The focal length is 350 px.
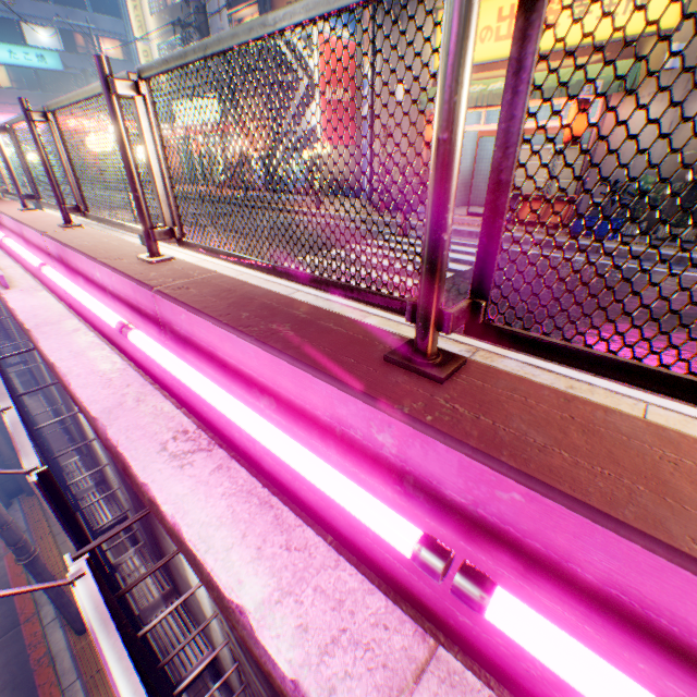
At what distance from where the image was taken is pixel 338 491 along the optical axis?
1.13 m

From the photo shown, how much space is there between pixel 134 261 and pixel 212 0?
58.8 feet

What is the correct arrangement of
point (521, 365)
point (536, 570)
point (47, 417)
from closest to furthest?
point (536, 570) → point (521, 365) → point (47, 417)

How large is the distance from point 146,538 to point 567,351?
24.0 ft

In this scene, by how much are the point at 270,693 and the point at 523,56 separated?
4424 mm

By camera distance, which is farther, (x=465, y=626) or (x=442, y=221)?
(x=465, y=626)

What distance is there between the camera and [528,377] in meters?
3.11

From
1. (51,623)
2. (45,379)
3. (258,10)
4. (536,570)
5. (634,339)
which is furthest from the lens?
(258,10)

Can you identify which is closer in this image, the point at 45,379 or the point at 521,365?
the point at 521,365

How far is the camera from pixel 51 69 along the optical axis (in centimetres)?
2908

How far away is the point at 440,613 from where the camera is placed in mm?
1366

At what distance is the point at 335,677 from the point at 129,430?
1794 millimetres

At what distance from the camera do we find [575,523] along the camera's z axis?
834mm

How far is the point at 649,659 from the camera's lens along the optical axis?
2.74 feet

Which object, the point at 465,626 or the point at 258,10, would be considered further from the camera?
the point at 258,10

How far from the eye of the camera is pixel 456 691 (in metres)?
1.11

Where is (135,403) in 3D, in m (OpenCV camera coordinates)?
(-1.49, 0.38, 2.44)

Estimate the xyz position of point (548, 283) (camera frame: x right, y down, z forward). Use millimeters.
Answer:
(3463, -1123, 6039)

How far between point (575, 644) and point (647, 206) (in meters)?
1.09

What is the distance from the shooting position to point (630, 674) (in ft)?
2.91

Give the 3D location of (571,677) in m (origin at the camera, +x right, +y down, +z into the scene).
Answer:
(0.47, 0.70, 0.74)

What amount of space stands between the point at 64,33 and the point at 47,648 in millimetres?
43761

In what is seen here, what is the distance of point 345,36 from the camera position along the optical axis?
16.4 meters
